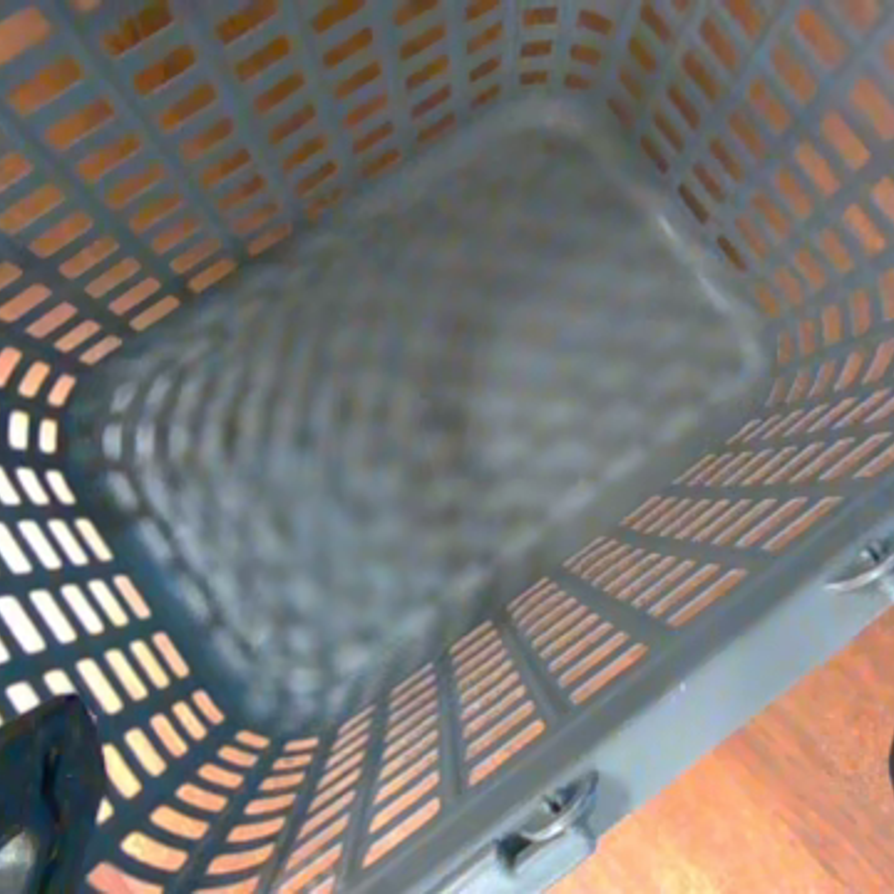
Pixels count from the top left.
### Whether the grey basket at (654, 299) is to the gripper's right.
Yes.

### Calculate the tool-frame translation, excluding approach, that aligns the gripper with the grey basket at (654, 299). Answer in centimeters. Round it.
right: 9 / down: 5

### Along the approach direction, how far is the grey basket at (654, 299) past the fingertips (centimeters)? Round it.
38

